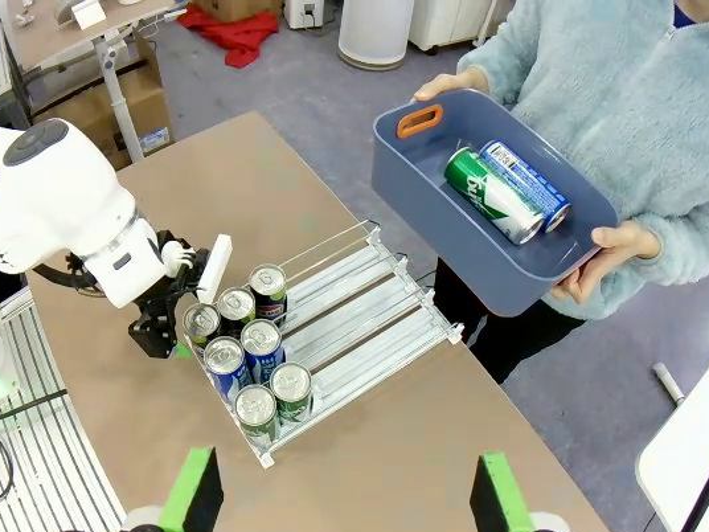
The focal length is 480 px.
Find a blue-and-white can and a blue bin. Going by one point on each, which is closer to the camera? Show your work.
Blue-and-white can: at (262, 336), depth ≈ 60.3 cm
Blue bin: at (505, 274), depth ≈ 50.3 cm
Depths: 50.3 < 60.3
Closer: blue bin
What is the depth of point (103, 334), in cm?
74.0
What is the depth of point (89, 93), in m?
1.714
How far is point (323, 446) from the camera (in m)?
0.688
